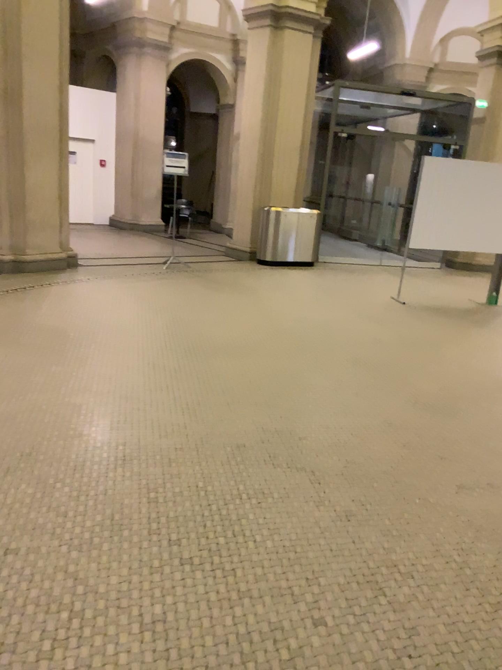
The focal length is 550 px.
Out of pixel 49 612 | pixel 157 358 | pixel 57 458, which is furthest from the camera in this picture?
pixel 157 358

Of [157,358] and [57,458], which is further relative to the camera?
[157,358]

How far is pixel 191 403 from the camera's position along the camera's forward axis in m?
3.62

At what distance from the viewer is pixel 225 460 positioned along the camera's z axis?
2.96 meters

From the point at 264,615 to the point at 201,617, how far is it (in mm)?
219

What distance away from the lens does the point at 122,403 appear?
3527 mm

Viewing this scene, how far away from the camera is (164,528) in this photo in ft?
7.70

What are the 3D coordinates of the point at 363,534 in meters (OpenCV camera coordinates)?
(0.50, 0.91, 2.44)

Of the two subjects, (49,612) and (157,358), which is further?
(157,358)

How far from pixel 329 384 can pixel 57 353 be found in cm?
213

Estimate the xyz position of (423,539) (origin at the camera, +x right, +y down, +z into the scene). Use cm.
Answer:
(77, 93, 244)

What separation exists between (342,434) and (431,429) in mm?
645

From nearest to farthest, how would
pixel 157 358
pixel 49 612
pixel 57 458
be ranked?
pixel 49 612 → pixel 57 458 → pixel 157 358

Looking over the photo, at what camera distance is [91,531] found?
2.29 m

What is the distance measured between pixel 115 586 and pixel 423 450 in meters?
2.01

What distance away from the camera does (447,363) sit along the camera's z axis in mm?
4980

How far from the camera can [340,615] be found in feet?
6.44

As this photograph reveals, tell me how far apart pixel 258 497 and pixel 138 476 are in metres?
0.60

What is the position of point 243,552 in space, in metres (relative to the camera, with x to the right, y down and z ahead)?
(-0.03, 0.91, 2.24)

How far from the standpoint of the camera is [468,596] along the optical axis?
2.11m

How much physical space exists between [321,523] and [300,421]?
107cm

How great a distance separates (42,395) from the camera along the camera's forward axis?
3547mm
